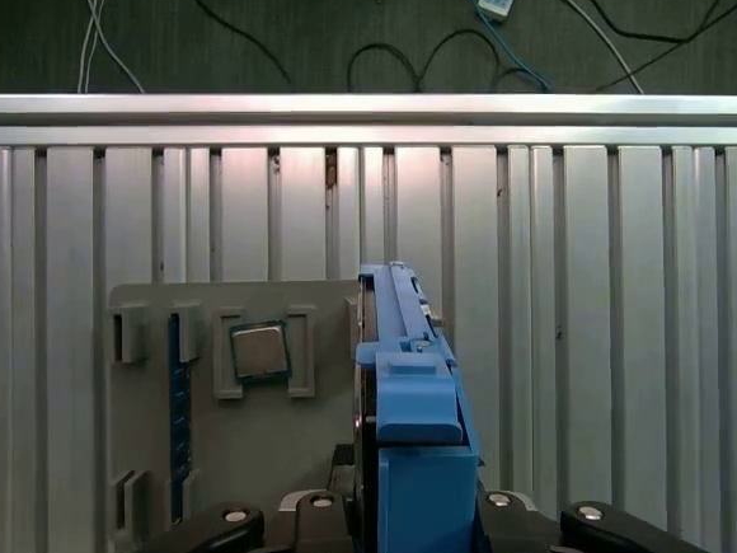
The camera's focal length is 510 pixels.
**Question:** Please report the distance between the lens and the spot at x=538, y=228.
Options: 355 millimeters | 681 millimeters | 185 millimeters
**Answer:** 355 millimeters

**Question:** Which is nearer in depth, the spot at x=334, y=245 or the spot at x=622, y=40?
Options: the spot at x=622, y=40 | the spot at x=334, y=245
**Answer:** the spot at x=334, y=245

**Question:** Does the spot at x=472, y=328 fall at a range of less than 600 millimeters from the camera?
Options: No | Yes
**Answer:** Yes

**Question:** how far is the spot at x=472, y=328 from the spot at x=531, y=387 in real life
Options: 33 millimeters | 59 millimeters
**Answer:** 59 millimeters

**Question:** Depth reading at the spot at x=177, y=290?
Options: 338 millimeters | 173 millimeters
**Answer:** 338 millimeters

**Question:** What's the z-distance of the spot at x=277, y=376 from the camera?
Options: 329 millimeters | 185 millimeters
**Answer:** 329 millimeters

